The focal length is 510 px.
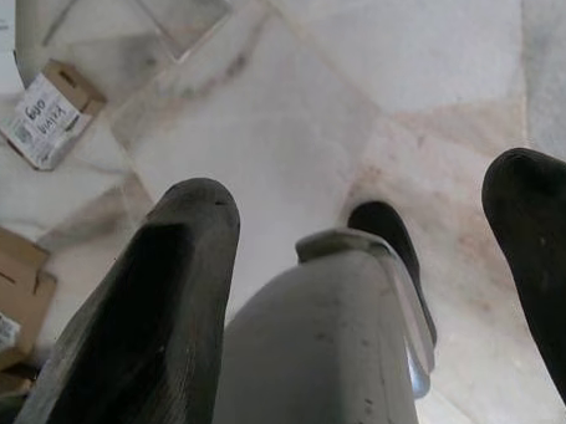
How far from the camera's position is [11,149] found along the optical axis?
0.731 metres

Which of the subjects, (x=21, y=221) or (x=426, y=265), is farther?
(x=21, y=221)

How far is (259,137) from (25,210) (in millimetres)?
361

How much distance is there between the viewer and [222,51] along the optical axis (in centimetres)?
63.2

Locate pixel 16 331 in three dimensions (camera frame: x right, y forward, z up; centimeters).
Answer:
(-37.3, 73.7, -16.7)

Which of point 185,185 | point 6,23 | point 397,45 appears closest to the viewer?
point 185,185

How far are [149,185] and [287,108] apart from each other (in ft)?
0.693

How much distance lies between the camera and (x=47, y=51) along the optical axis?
699mm

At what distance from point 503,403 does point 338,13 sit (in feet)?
1.636

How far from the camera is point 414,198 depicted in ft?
1.918

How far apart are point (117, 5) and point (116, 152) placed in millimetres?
193

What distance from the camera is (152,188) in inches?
26.47

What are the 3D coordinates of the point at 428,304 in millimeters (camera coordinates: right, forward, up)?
(174, 591, -109)

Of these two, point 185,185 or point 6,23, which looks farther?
point 6,23

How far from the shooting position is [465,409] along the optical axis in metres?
0.585

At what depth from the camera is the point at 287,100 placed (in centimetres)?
61.5

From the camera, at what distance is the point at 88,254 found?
706mm

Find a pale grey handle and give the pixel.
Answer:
(329, 374)
